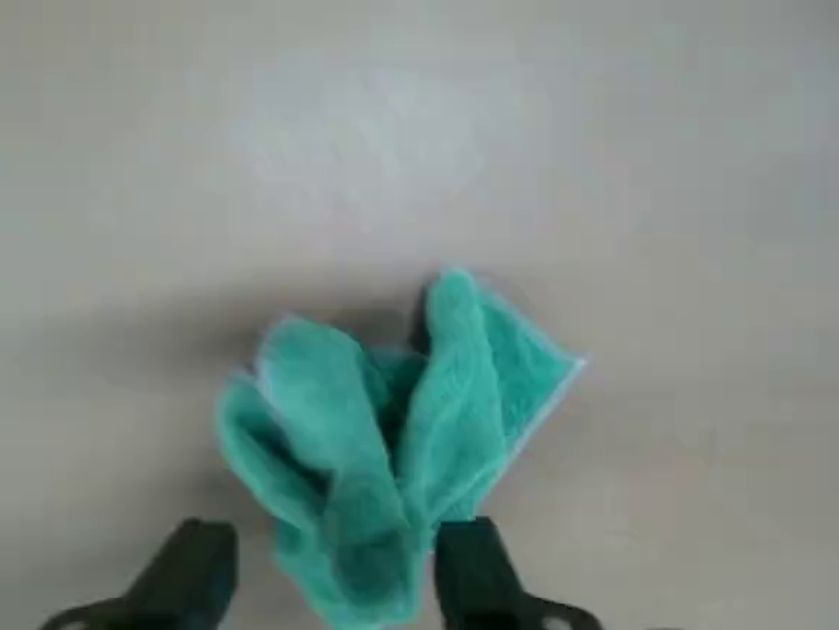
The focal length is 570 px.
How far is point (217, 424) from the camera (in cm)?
23.0
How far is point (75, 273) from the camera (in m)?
0.217
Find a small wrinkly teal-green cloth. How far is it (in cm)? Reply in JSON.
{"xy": [362, 446], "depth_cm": 18.7}
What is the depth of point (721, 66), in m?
0.218
